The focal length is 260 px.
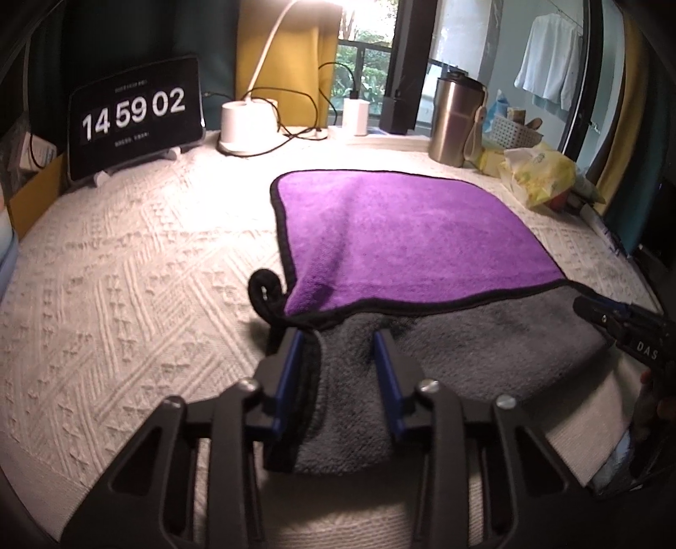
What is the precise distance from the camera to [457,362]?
119 millimetres

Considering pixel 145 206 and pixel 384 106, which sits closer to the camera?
pixel 145 206

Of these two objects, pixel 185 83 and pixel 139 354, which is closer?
pixel 139 354

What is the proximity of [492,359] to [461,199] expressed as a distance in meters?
0.223

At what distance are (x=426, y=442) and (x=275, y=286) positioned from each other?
106 millimetres

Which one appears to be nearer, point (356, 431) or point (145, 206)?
point (356, 431)

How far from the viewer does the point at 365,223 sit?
215 mm

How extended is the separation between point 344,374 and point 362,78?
7.617ft

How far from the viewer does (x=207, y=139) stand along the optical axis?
1.215 feet

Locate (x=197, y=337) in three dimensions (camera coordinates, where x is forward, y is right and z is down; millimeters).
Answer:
(127, -78, 36)

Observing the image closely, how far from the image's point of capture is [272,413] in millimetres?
68

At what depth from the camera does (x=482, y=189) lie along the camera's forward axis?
0.318 m

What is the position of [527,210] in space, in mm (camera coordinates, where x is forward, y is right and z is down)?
(309, 294, -95)

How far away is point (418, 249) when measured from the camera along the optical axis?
198mm

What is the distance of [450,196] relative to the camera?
0.282m

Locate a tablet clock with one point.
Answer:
(135, 114)

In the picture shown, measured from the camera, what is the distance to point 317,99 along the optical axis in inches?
14.68

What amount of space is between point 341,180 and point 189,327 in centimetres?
21.2
